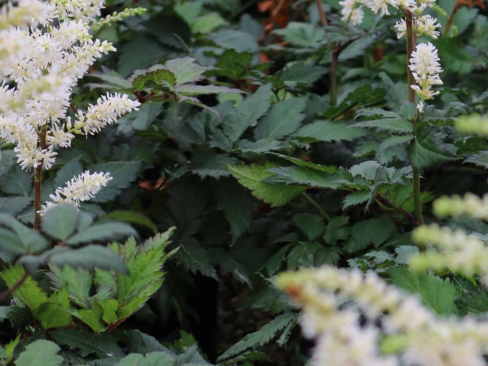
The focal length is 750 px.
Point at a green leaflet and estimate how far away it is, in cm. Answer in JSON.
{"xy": [260, 335], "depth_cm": 58.2}
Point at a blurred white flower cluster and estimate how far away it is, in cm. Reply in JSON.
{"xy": [425, 72], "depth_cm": 54.6}
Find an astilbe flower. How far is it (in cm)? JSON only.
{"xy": [78, 189], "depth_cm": 55.9}
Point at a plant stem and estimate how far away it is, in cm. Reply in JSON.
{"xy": [412, 99], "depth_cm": 58.3}
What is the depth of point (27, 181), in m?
0.668
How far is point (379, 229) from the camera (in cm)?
69.9
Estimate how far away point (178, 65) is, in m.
0.743
